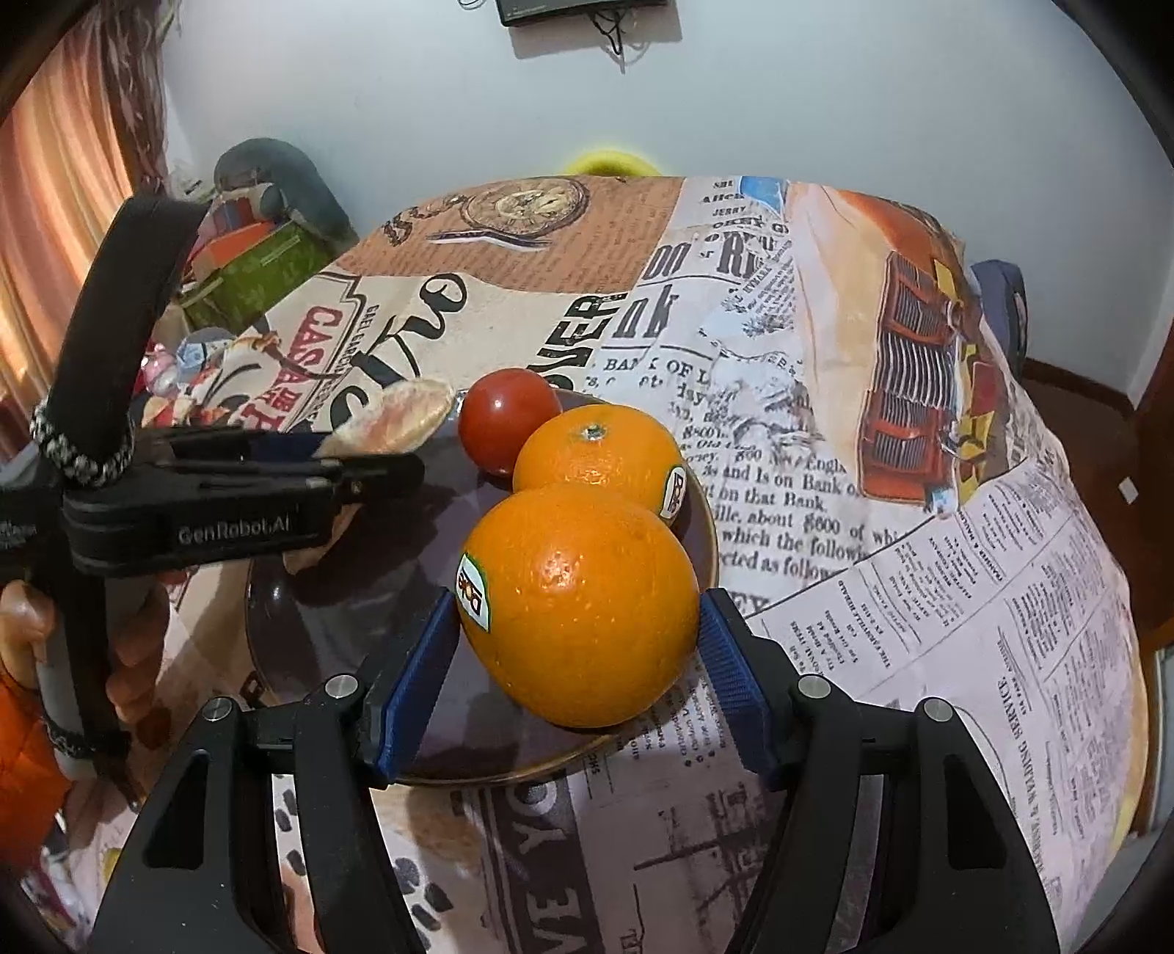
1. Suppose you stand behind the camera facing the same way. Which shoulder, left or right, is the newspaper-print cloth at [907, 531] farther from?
Left.
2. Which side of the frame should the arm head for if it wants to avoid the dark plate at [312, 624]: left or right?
Right.
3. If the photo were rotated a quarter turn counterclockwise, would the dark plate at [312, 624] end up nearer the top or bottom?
Bottom.
